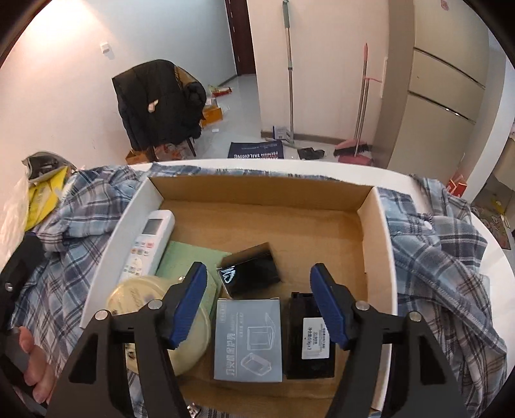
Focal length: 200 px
Is it false that the shallow cardboard box at 373,225 sits right of the photo's centre?
(A) yes
(B) no
B
Suppose the image is mirrored so that its top and bottom trade places. Is the white AUX remote then on the right or left side?
(A) right
(B) left
B
